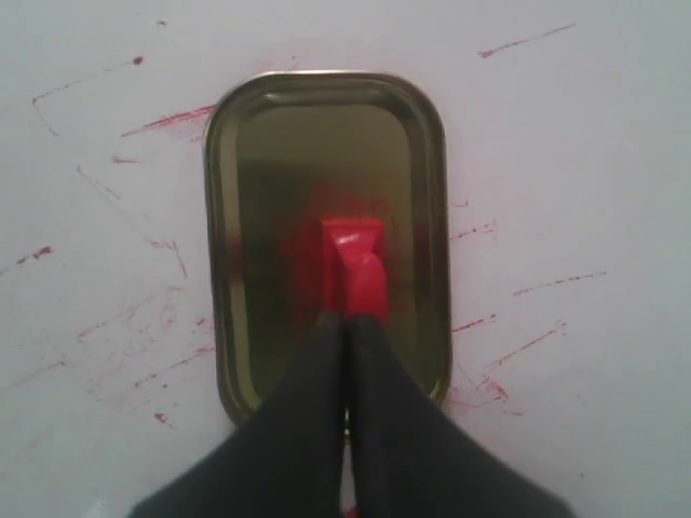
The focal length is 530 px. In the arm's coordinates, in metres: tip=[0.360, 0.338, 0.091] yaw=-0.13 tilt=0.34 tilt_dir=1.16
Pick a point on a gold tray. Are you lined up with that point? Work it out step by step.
Gold tray: at (251, 162)
Spot straight below the gripper: (317, 311)
Gap right in the picture ≈ -0.025 m
Gap up in the picture ≈ 0.056 m
Picture right, in the arm's axes = (cos(yaw), sin(yaw)) = (cos(-0.13), sin(-0.13)) = (0.992, -0.130)
Picture up, in the arm's axes = (-sin(yaw), cos(yaw)) = (0.130, 0.992)
Move = gap right · picture right + gap up · picture up = -0.025 · (0.992, -0.130) + 0.056 · (0.130, 0.992) = (-0.018, 0.059) m
New position = tip + move = (0.360, 0.338) + (-0.018, 0.059) = (0.342, 0.397) m
Length of the move = √((-0.018)² + 0.059²) = 0.062 m
Lined up (within 0.02 m)? 0.062 ≥ 0.02, so no
